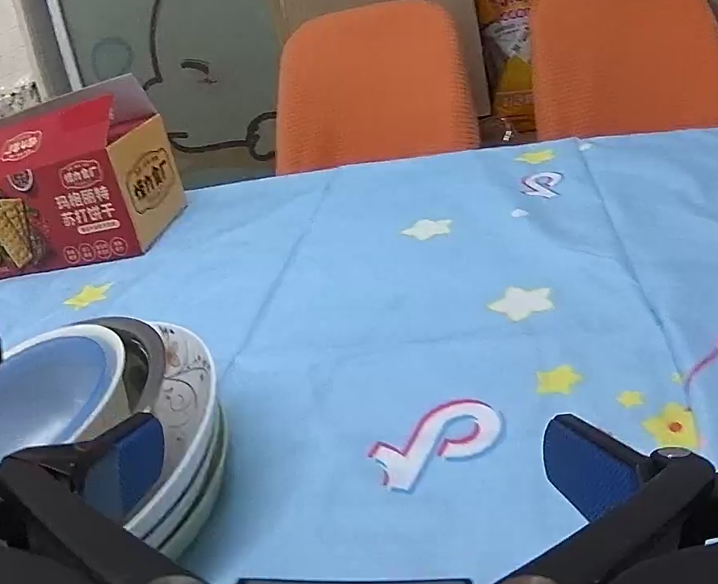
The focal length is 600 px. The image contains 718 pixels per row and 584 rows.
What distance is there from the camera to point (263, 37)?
4.930 feet

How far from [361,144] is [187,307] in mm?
666

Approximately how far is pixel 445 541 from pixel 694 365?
14.7cm

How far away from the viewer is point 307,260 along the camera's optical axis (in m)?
0.456

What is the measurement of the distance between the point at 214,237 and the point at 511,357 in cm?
32.6

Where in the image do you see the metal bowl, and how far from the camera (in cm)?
(141,366), 24.2 cm

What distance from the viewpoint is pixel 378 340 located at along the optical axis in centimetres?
34.4

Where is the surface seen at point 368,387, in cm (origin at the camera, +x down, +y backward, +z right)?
(4.9, -30.8, 0.5)

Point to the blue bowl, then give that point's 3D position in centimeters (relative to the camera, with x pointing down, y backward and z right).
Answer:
(24, 410), at (6.0, -26.4, -16.6)

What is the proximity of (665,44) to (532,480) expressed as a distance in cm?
93.0

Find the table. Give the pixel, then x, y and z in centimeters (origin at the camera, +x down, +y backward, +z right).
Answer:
(441, 260), at (-2.1, -41.2, 5.6)

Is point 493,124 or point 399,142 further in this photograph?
point 493,124

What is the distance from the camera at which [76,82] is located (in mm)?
1673

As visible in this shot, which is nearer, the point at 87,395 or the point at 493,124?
the point at 87,395

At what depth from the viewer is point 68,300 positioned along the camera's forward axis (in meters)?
0.488

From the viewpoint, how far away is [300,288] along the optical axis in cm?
41.9

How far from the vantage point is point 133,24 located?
61.03 inches

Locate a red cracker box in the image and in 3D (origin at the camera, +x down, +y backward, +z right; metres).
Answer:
(61, 204), at (-0.082, -0.524, -0.285)

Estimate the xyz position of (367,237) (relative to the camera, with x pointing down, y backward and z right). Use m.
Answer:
(-0.043, -0.471, 0.007)

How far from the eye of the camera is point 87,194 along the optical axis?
516mm

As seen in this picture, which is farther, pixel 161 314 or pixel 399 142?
pixel 399 142
